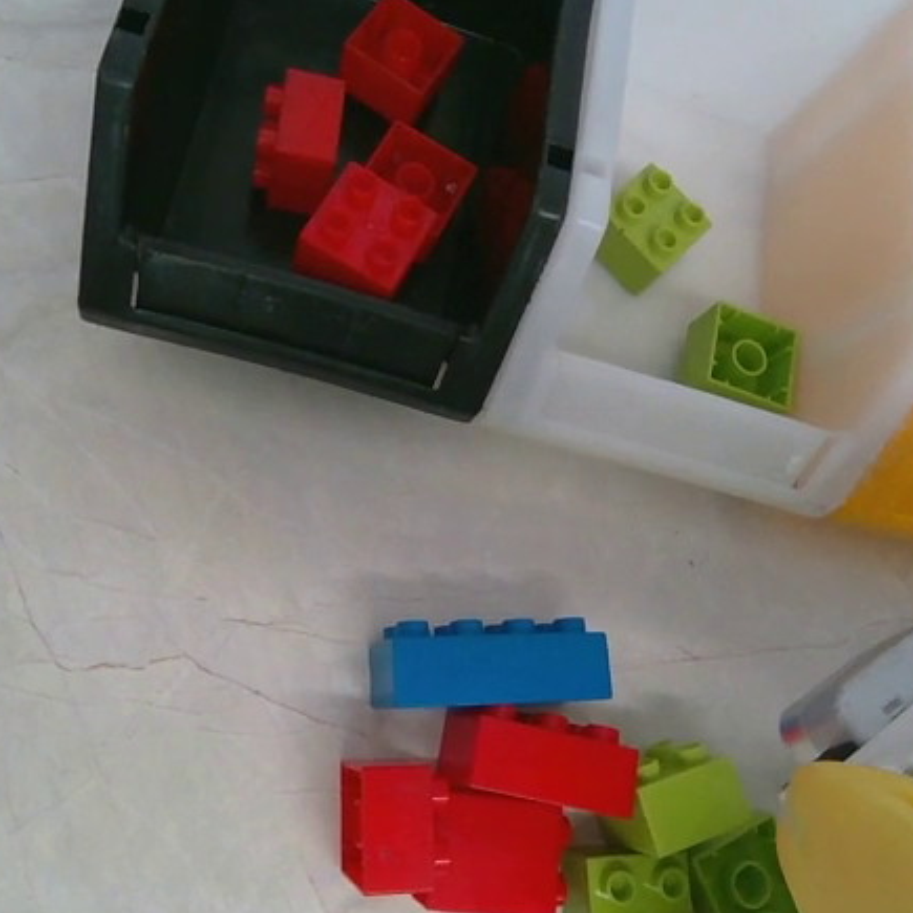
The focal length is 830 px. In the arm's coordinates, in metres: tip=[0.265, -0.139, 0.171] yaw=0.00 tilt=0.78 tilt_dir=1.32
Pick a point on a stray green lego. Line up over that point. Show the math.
Stray green lego: at (739, 355)
Where the gripper would land: (236, 774)
Gap right in the image ~ 0.168 m
Gap up in the image ~ 0.138 m
Image right, in the arm's axes = (cos(yaw), sin(yaw)) = (cos(0.00), sin(0.00)) = (1.000, 0.000)
Image up, in the arm's axes = (-sin(yaw), cos(yaw)) = (0.000, 1.000)
Move = gap right * image right + gap up * image up = 0.168 * (1.000, 0.000) + 0.138 * (0.000, 1.000) = (0.168, 0.138) m
Goal = tip + move = (0.265, -0.139) + (0.168, 0.138) = (0.433, -0.001) m
Distance to move = sqrt(0.168**2 + 0.138**2) = 0.217 m
Lined up to begin with (within 0.02 m)? 0.217 >= 0.02, so no
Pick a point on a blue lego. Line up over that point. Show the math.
Blue lego: at (469, 664)
Where the gripper would land: (236, 774)
Gap right in the image ~ 0.059 m
Gap up in the image ~ 0.029 m
Image right, in the arm's axes = (cos(yaw), sin(yaw)) = (cos(0.00), sin(0.00)) = (1.000, 0.000)
Image up, in the arm's axes = (-sin(yaw), cos(yaw)) = (0.000, 1.000)
Move = gap right * image right + gap up * image up = 0.059 * (1.000, 0.000) + 0.029 * (0.000, 1.000) = (0.059, 0.029) m
Goal = tip + move = (0.265, -0.139) + (0.059, 0.029) = (0.324, -0.110) m
Distance to move = sqrt(0.059**2 + 0.029**2) = 0.066 m
Lined up to begin with (within 0.02 m)? 0.066 >= 0.02, so no
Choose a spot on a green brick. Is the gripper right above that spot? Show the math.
Green brick: at (655, 223)
Where the gripper would land: (236, 774)
Gap right in the image ~ 0.137 m
Gap up in the image ~ 0.184 m
Image right, in the arm's axes = (cos(yaw), sin(yaw)) = (cos(0.00), sin(0.00)) = (1.000, 0.000)
Image up, in the arm's axes = (-sin(yaw), cos(yaw)) = (0.000, 1.000)
Move = gap right * image right + gap up * image up = 0.137 * (1.000, 0.000) + 0.184 * (0.000, 1.000) = (0.137, 0.184) m
Goal = tip + move = (0.265, -0.139) + (0.137, 0.184) = (0.402, 0.045) m
Distance to move = sqrt(0.137**2 + 0.184**2) = 0.229 m
Lined up (within 0.02 m)? 0.229 >= 0.02, so no
